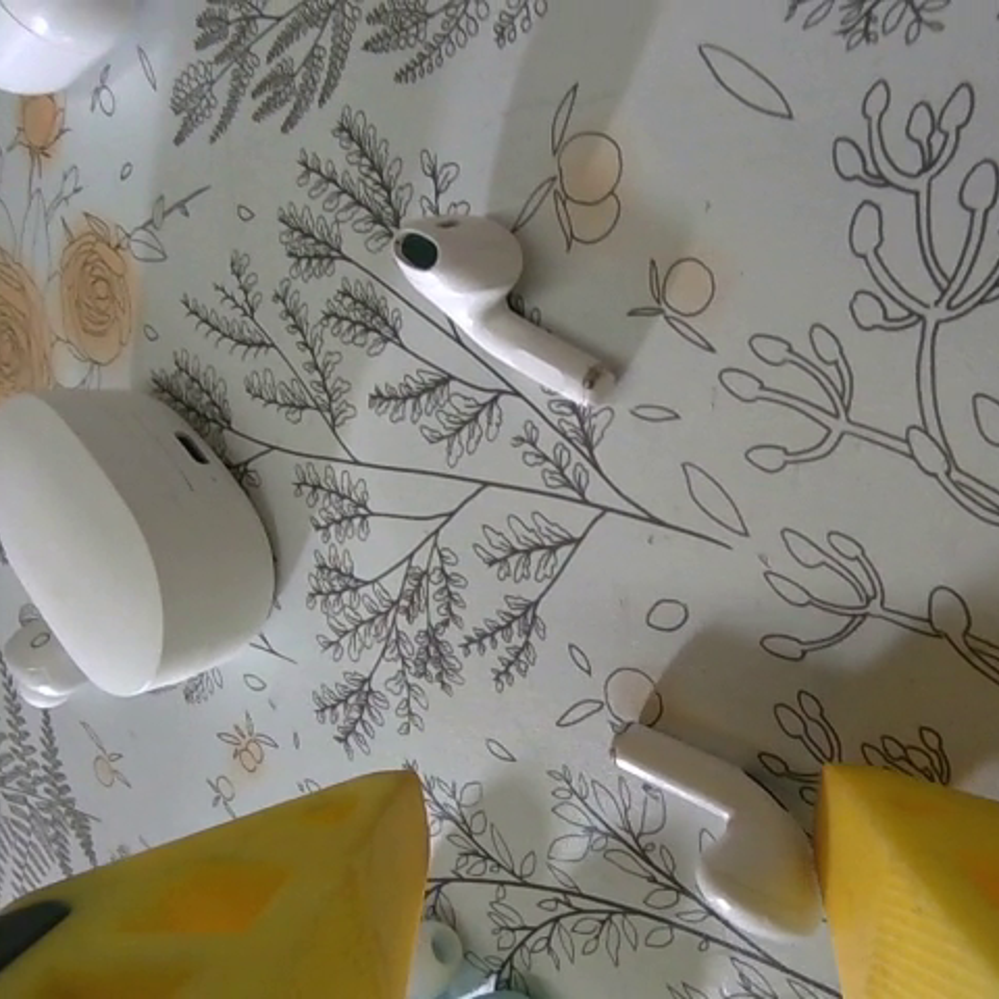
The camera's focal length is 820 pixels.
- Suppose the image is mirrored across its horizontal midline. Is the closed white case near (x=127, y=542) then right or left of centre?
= left
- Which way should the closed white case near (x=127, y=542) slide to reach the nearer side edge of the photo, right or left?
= left
